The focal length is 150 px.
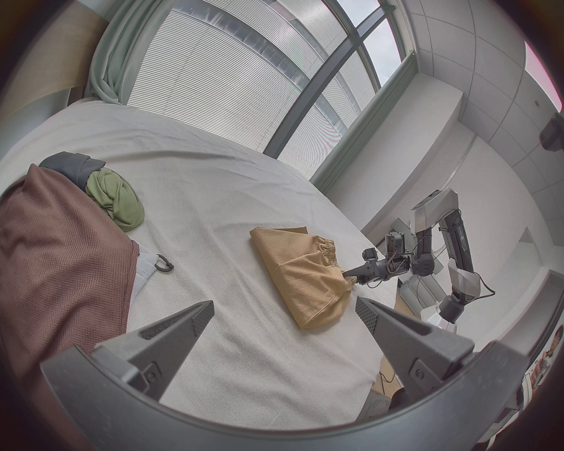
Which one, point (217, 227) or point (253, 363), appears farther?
point (217, 227)

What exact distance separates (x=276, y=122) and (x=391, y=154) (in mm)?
1578

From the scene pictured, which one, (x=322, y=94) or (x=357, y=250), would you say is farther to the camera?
(x=322, y=94)

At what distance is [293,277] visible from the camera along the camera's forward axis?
27.1 cm

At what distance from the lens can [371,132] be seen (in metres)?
1.741

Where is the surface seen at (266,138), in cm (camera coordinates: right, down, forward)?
(-15.0, -86.9, 138.8)

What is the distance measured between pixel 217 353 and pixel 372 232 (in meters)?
2.659

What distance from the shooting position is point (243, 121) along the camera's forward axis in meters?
1.126

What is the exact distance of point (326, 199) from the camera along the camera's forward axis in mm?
1311

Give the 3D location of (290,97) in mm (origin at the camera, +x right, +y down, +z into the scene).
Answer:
(88, -1209, 1168)

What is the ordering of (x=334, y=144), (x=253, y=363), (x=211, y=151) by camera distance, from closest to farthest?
(x=253, y=363)
(x=211, y=151)
(x=334, y=144)

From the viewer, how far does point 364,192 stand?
1928 mm

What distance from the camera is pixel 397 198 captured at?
1899 millimetres

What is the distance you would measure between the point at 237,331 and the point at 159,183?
348mm

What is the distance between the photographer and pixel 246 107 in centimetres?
104.3

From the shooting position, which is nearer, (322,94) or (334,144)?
(322,94)

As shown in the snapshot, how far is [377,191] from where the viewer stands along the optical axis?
1.823 metres

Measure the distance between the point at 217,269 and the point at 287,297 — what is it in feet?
0.430

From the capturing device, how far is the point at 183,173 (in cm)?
36.9

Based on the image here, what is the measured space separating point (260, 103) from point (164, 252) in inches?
55.18

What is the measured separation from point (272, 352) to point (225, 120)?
55.60 inches

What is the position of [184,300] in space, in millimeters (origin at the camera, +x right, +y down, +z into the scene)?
(-131, 100, 170)

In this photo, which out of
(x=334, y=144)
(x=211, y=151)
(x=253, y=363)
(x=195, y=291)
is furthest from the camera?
(x=334, y=144)
